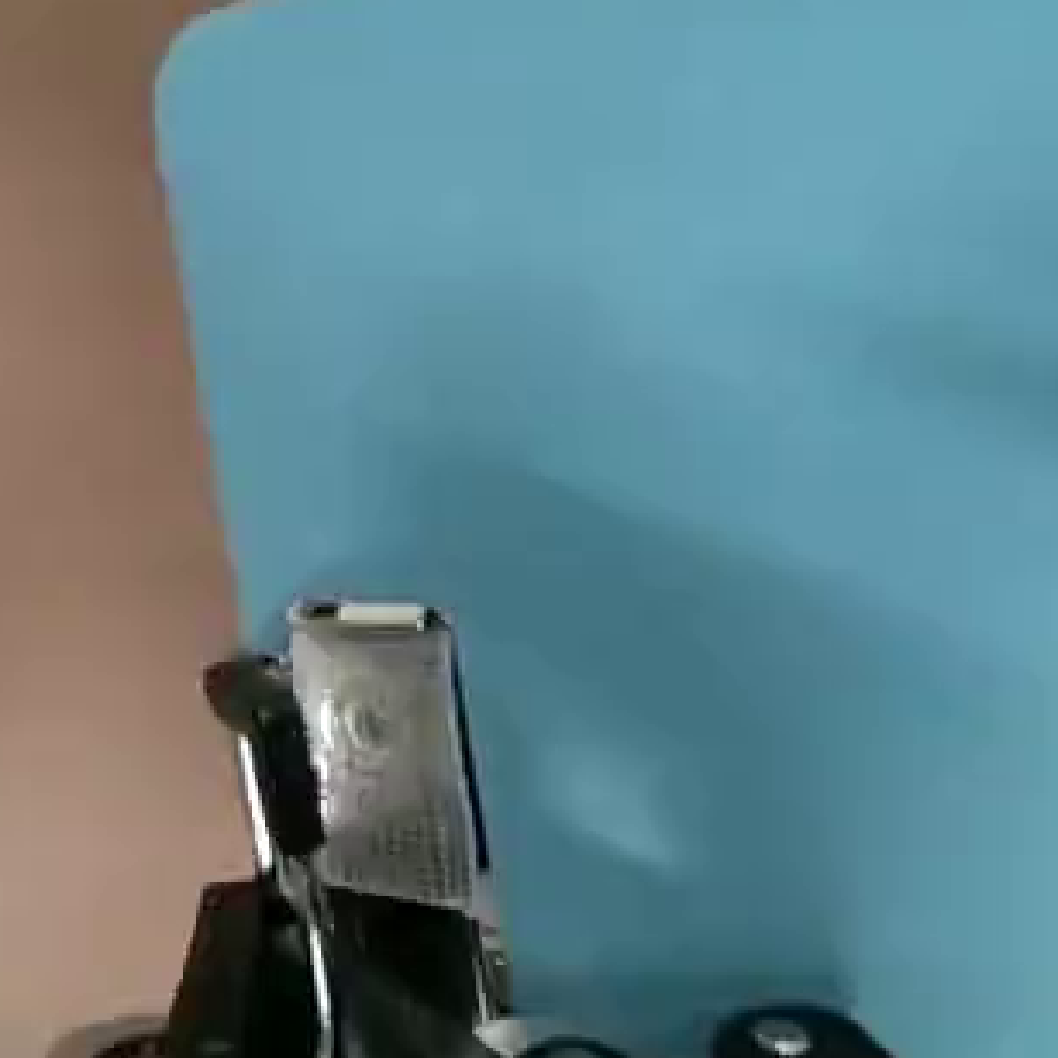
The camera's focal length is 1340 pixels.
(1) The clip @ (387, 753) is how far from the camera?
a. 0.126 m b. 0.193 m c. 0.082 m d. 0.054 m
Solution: a
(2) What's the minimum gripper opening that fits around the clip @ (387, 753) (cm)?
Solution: 1.5 cm.
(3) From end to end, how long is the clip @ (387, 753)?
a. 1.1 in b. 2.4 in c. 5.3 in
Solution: a
